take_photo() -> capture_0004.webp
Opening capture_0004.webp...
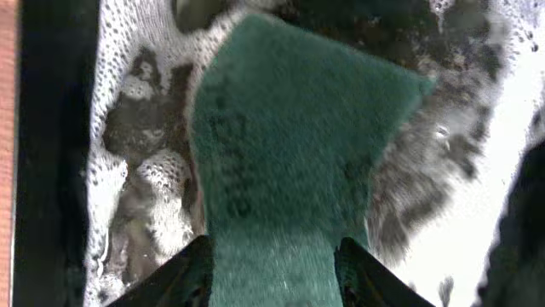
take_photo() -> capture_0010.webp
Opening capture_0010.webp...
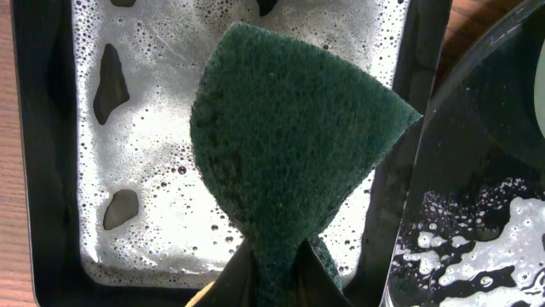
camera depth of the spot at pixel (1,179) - 6.3 in
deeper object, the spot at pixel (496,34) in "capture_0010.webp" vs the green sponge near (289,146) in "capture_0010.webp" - the spot at pixel (496,34) in "capture_0010.webp"
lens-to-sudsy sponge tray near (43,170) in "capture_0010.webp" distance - 5.9 in
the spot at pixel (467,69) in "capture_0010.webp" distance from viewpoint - 6.6 in
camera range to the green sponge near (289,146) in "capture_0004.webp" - 3.9 in
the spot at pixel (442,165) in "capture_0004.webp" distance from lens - 4.5 in
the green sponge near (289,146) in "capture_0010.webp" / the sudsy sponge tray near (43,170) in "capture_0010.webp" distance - 5.9 in
